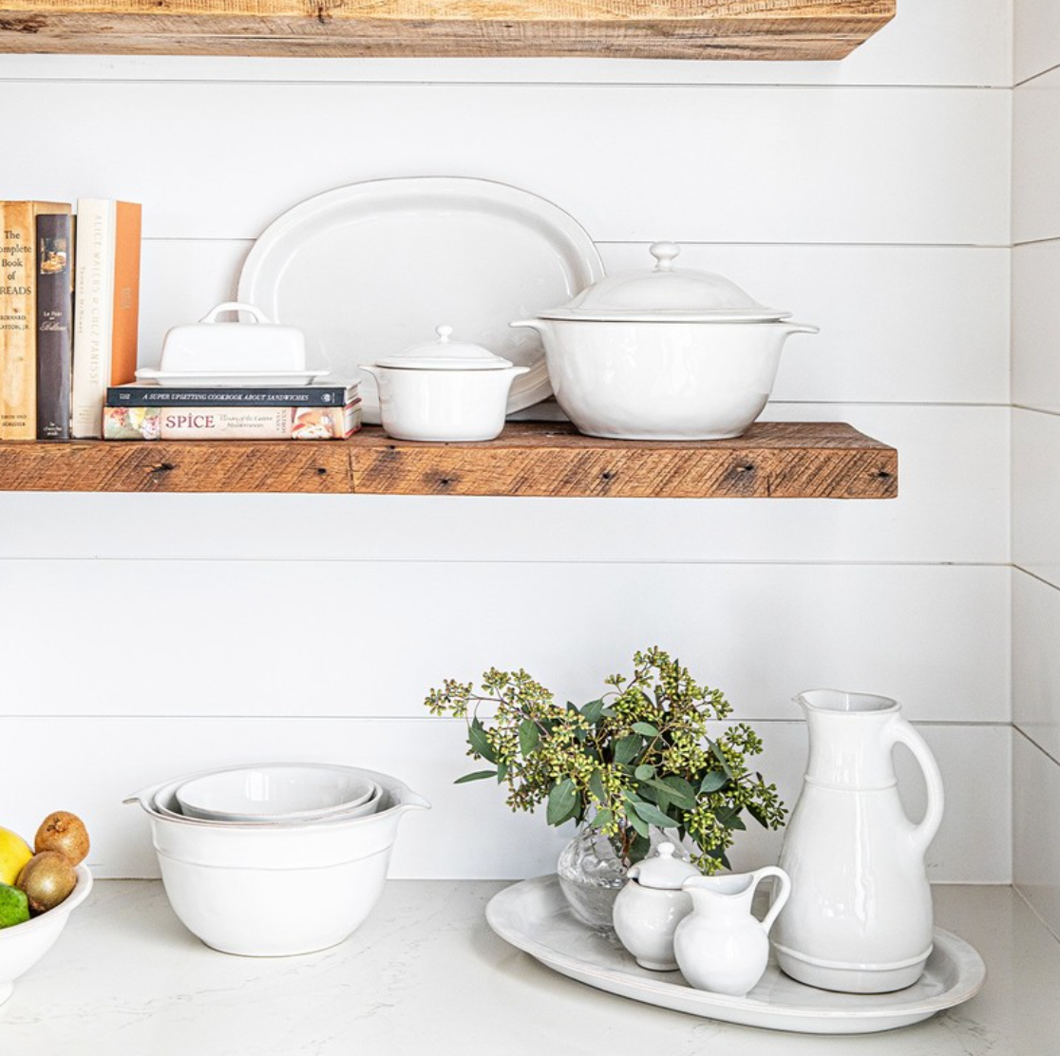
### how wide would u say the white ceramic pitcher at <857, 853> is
~14 centimetres

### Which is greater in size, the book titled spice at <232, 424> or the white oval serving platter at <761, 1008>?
the white oval serving platter

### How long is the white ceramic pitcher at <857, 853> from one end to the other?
~29 centimetres

